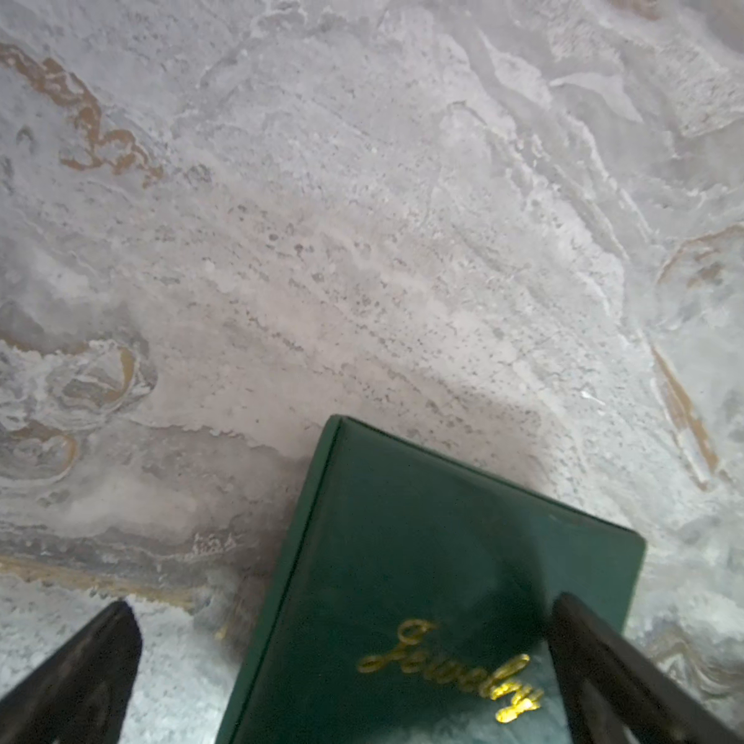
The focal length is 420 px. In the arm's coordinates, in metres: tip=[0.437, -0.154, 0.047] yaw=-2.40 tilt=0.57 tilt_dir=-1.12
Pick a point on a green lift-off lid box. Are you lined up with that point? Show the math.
Green lift-off lid box: at (429, 559)
Where the gripper would land: (343, 616)
Error right in the image: about 0.019 m
Error up in the image: about 0.013 m
Image right, in the arm's axes = (cos(yaw), sin(yaw)) = (cos(-2.40), sin(-2.40)) = (-0.737, -0.675)
Image up, in the arm's axes = (-sin(yaw), cos(yaw)) = (0.675, -0.737)
Move = error right * image right + error up * image up = 0.019 * (-0.737, -0.675) + 0.013 * (0.675, -0.737) = (-0.005, -0.022) m
Target = tip + move = (0.437, -0.154) + (-0.005, -0.022) = (0.432, -0.176) m
Distance to move = sqrt((-0.005)^2 + (-0.022)^2) = 0.023 m
Lined up (within 0.02 m)? 0.023 >= 0.02, so no
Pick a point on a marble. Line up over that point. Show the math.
Marble: at (562, 236)
Where the gripper would land: (343, 616)
Error right in the image: about 0.082 m
Error up in the image: about 0.098 m
Image right, in the arm's axes = (cos(yaw), sin(yaw)) = (cos(-2.40), sin(-2.40)) = (-0.737, -0.675)
Image up, in the arm's axes = (-sin(yaw), cos(yaw)) = (0.675, -0.737)
Move = error right * image right + error up * image up = 0.082 * (-0.737, -0.675) + 0.098 * (0.675, -0.737) = (0.006, -0.128) m
Target = tip + move = (0.437, -0.154) + (0.006, -0.128) = (0.443, -0.282) m
Distance to move = sqrt(0.006^2 + (-0.128)^2) = 0.128 m
Lined up before moving (within 0.02 m)? 0.128 >= 0.02, so no
